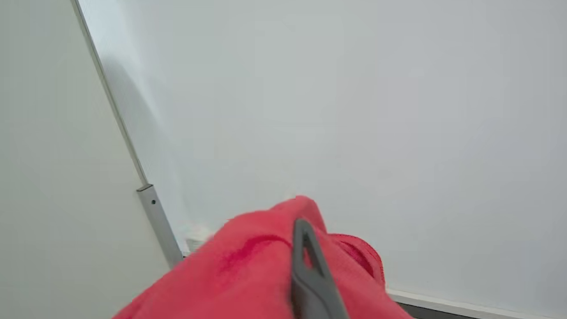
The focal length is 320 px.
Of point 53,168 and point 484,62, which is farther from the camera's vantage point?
point 53,168

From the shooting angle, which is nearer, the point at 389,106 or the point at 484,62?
the point at 484,62

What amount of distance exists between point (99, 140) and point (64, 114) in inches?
3.36

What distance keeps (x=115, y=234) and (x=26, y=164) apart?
0.756 feet

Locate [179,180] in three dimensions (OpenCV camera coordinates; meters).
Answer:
(-0.317, 0.063, 0.960)

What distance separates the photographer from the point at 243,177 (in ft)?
2.735

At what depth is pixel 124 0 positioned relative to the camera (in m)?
0.782

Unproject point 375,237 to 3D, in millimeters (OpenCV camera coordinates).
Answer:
(208, 176, 683)

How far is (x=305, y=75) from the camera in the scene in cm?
61.4

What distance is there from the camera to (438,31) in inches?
18.45

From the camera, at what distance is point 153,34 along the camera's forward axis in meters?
0.779

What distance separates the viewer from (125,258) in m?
0.752

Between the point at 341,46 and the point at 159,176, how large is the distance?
24.01 inches

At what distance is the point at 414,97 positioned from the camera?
0.522m

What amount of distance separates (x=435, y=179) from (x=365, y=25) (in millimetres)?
286

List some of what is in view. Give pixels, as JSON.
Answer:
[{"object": "red cloth", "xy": [225, 312]}]

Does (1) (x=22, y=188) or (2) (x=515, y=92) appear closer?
(2) (x=515, y=92)

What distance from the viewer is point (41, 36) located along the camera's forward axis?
2.151 ft
